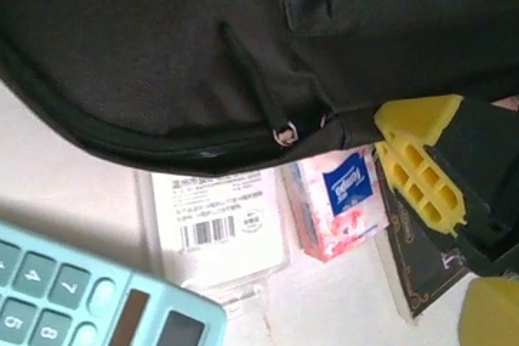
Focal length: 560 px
1. In gripper-forward terms, how far away is the light blue calculator seen at (60, 335) from the tips? (in millimeters) A rough figure will do. Leave out the unit.
114
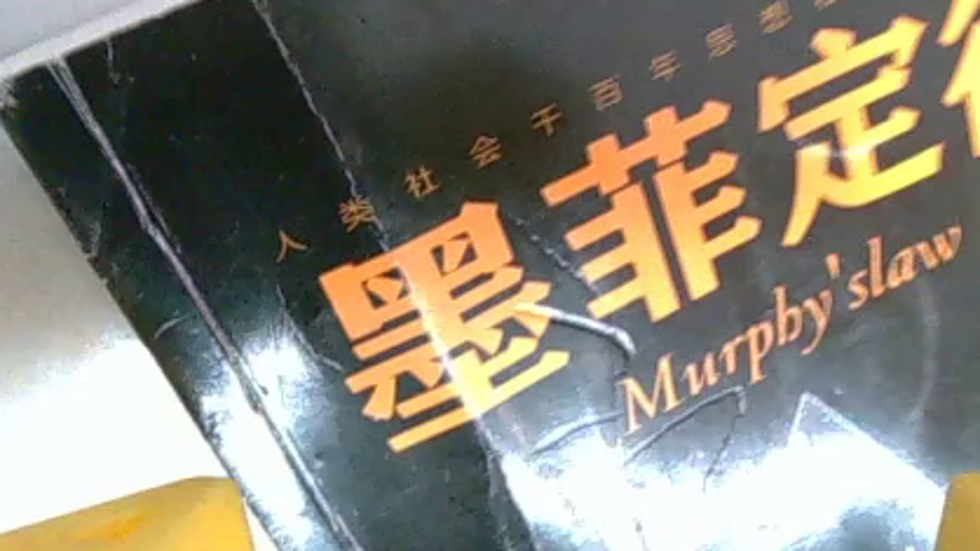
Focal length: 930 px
2. In gripper-forward terms, how far away is the black book seen at (671, 320) from the tips? (in millimeters) A rough figure will do. Leave out the unit.
36
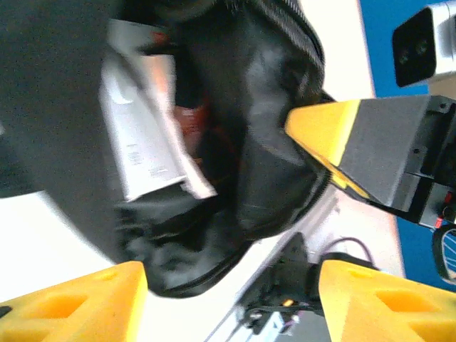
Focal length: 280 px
3. In gripper-forward terms, how far away is the grey book seen at (143, 136) from the tips? (in millimeters) A rough figure will do. Leave out the unit.
161
